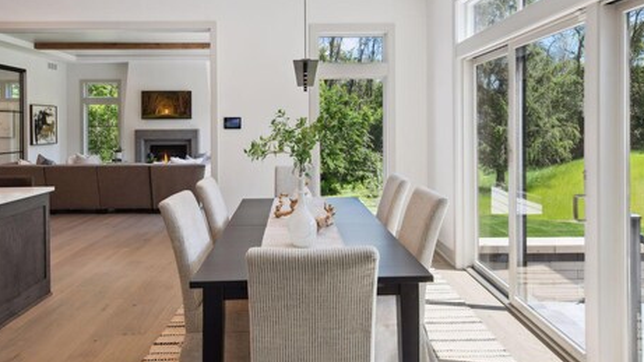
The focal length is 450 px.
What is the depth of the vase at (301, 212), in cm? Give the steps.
Opposite edges: (302, 175), (302, 248)
Real size ≈ 32.8 cm
Size in pixels = 248 - 175 = 73 px
Depth = focal length × real size / size in pixels = 450 × 32.8 / 73 = 202.2 cm
